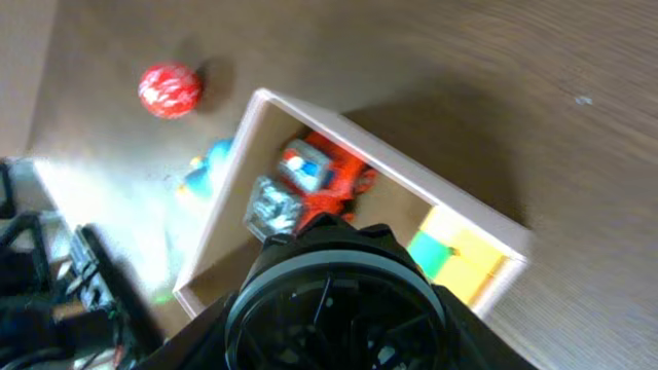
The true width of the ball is 2.7 inches.
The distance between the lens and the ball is 15.1 inches.
